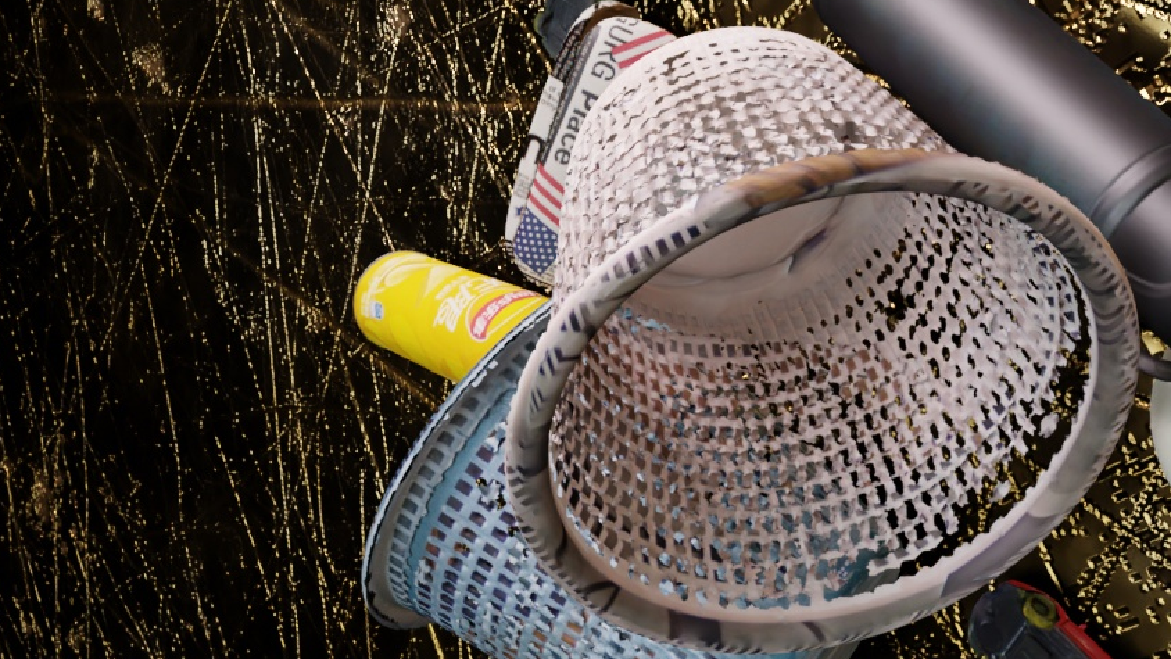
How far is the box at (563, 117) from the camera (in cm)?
71.4
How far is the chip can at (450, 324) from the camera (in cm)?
78.3
